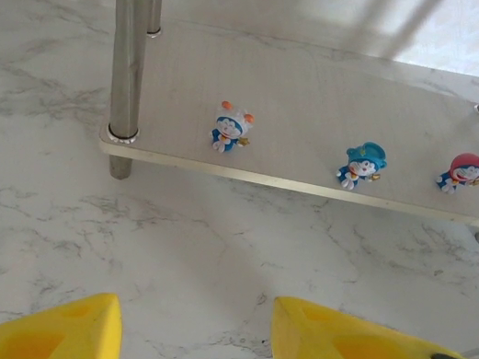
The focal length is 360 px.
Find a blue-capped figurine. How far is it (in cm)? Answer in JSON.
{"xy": [366, 157], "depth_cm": 32.6}
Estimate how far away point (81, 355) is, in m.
0.066
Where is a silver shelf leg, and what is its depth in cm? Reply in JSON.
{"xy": [133, 9], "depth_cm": 22.7}
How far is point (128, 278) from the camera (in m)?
0.331
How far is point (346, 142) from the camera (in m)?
0.393
